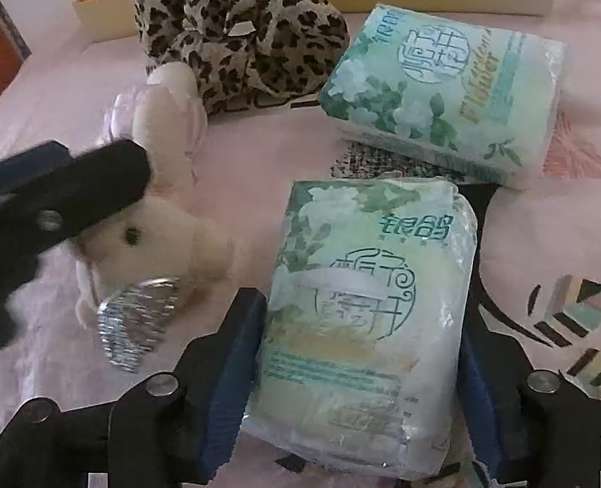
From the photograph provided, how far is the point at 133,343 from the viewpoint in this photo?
0.362 ft

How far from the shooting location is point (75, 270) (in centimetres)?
16.5

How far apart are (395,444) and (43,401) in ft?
0.243

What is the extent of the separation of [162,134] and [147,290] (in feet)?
0.180

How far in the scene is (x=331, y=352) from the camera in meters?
0.100

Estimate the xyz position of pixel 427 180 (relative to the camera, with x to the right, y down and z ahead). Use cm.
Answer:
(3.5, -1.7, 11.7)

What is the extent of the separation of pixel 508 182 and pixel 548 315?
0.150 feet

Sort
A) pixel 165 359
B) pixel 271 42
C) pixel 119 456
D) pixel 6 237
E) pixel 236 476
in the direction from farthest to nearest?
pixel 271 42 > pixel 165 359 > pixel 236 476 > pixel 6 237 > pixel 119 456

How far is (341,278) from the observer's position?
10.8 cm

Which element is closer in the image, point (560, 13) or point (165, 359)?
point (165, 359)

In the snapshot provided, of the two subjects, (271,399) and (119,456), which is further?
(271,399)

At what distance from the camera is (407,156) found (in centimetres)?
15.4

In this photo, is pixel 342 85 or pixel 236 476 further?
pixel 342 85

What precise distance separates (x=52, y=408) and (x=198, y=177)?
0.380ft

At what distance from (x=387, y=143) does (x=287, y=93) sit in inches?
2.17

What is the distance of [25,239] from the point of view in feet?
0.297

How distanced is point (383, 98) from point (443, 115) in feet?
0.070

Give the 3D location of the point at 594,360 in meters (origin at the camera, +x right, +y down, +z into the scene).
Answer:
(0.079, 0.035, 0.100)

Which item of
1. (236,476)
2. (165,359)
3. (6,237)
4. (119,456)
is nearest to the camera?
(119,456)

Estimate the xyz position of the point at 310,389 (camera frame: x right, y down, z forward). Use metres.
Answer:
(0.002, 0.033, 0.099)

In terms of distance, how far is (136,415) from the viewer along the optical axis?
0.074m

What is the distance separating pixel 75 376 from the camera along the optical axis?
0.457 feet

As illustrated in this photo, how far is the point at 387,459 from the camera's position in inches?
3.52
